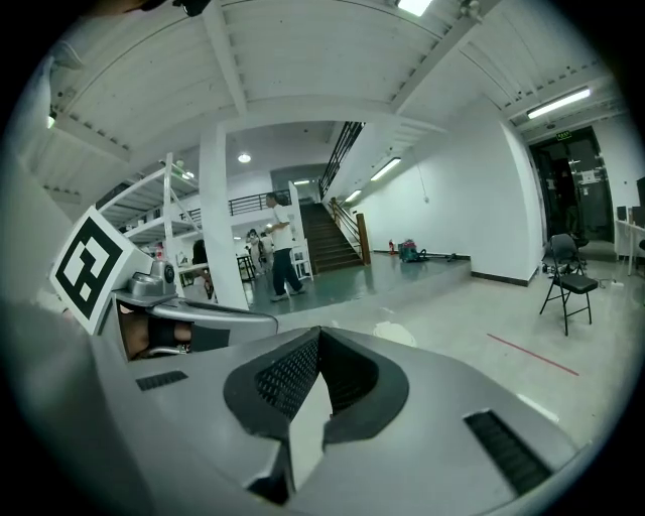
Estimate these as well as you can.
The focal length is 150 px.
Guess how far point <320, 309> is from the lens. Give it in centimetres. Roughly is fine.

163 centimetres.

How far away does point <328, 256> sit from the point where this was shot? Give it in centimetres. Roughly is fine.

394 centimetres.

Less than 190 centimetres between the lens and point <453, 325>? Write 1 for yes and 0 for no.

1

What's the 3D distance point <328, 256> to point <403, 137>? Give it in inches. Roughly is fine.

127 inches.

